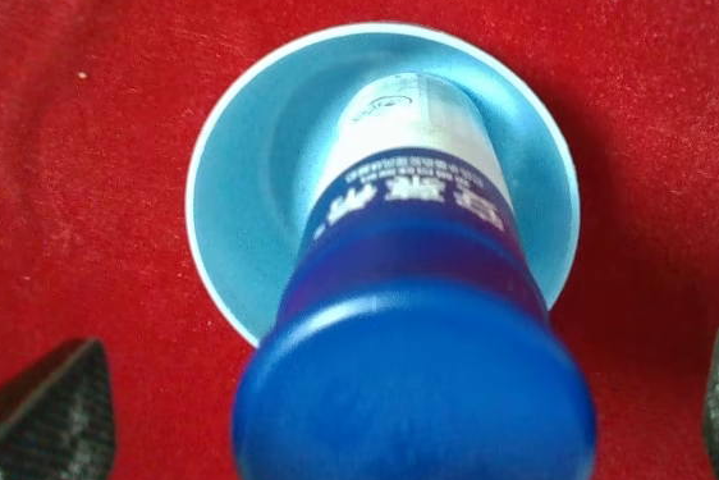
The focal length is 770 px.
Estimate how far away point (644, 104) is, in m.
0.265
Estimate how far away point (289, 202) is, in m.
0.277
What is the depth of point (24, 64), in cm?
27.1
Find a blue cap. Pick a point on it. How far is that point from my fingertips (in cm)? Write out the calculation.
Where the fingertips would meet: at (407, 390), depth ≈ 12.0 cm
Blue cap: at (410, 385), depth ≈ 10.0 cm
Forward = object depth − fingertip depth = 10.0 − 12.0 = -2.0 cm
Right of the fingertips ≈ 0.0 cm
Down from the fingertips ≈ -0.6 cm
Total distance = √(forward² + right² + down²) = √((-2.0)² + 0.0² + (-0.6)²) = 2.1 cm
